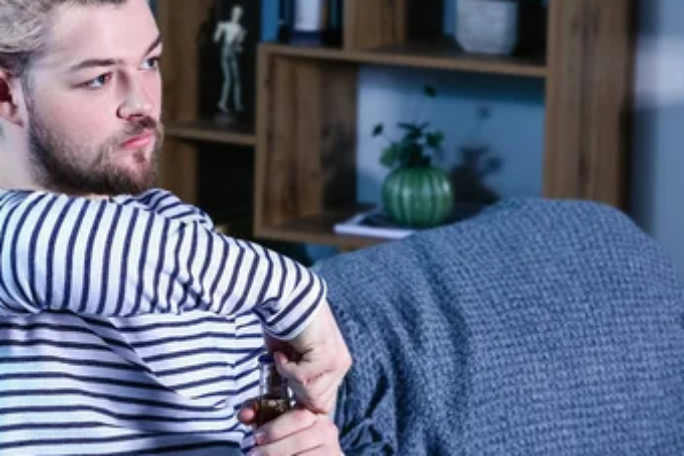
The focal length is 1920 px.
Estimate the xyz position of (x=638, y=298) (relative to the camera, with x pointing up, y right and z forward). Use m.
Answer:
(-0.09, 0.37, 2.40)

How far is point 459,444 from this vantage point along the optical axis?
7.10 feet

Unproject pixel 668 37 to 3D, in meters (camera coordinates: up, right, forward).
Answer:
(0.35, 0.60, 3.57)

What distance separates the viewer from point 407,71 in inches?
151

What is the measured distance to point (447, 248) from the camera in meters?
2.32

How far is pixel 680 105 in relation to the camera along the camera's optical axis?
11.8 ft

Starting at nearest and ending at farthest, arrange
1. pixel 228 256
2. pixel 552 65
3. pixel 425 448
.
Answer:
1. pixel 228 256
2. pixel 425 448
3. pixel 552 65

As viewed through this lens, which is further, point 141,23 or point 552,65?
point 552,65

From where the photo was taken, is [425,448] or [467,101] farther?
[467,101]

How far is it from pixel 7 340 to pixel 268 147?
2113mm

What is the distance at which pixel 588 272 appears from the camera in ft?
7.81

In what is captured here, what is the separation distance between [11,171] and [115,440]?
0.26m

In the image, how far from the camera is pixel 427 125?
3681 millimetres

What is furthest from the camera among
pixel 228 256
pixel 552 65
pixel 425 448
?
pixel 552 65

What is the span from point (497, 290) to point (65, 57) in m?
0.81

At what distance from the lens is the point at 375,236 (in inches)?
141

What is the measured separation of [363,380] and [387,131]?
71.3 inches

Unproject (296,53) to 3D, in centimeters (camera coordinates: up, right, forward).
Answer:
(33, -8, 361)

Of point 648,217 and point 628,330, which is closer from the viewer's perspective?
point 628,330

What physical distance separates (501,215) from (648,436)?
34 cm

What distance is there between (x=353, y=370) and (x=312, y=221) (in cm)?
163

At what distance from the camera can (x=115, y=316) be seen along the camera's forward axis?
150cm

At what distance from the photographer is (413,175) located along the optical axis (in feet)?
11.7
